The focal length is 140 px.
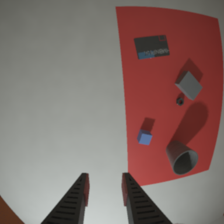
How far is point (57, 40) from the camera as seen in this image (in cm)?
30.1

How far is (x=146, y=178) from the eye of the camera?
423 millimetres

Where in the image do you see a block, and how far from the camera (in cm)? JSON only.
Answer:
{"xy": [144, 137], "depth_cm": 34.9}

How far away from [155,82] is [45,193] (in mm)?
522

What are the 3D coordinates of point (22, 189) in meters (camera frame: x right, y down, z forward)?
(-0.344, 0.307, 0.426)

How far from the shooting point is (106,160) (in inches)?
15.56

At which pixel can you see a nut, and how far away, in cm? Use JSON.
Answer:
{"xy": [181, 101], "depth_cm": 35.3}

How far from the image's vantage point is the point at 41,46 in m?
0.302

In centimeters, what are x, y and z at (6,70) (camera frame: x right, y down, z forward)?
(-29.2, -11.7, 30.9)

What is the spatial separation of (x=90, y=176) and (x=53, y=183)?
13.7 cm

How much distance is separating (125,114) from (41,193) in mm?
428

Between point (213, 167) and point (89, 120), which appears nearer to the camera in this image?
point (89, 120)

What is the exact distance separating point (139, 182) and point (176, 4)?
0.545m

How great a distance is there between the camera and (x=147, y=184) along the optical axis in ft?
1.414

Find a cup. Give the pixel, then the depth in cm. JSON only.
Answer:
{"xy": [182, 161], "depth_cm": 36.5}

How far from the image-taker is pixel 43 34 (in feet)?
0.963

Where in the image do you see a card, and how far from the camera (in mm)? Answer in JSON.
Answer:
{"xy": [152, 46], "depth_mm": 316}

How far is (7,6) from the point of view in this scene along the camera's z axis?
25.5cm

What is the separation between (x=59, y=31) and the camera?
295 mm

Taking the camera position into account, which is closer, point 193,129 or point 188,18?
point 188,18
